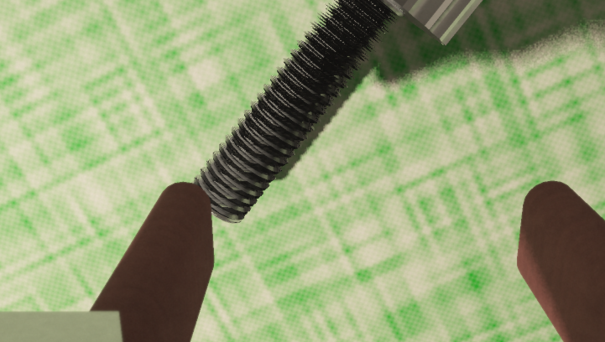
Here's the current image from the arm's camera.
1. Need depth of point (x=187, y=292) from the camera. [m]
0.100 m
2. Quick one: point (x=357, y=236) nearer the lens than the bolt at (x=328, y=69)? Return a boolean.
false
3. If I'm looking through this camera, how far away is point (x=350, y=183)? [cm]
21.8 cm
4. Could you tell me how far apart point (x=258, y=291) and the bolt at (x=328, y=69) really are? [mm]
93 mm
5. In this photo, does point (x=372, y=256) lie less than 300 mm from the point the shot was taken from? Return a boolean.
true
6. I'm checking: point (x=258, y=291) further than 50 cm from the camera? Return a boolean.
false
